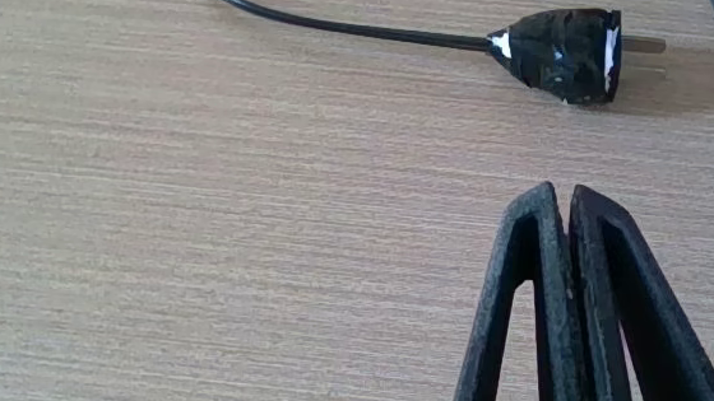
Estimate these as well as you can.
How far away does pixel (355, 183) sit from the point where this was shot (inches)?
Around 10.3 inches.
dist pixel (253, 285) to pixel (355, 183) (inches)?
Around 1.7 inches.
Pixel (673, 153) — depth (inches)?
10.0 inches from the camera.
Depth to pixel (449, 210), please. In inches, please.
Roughly 10.0 inches from the viewpoint.
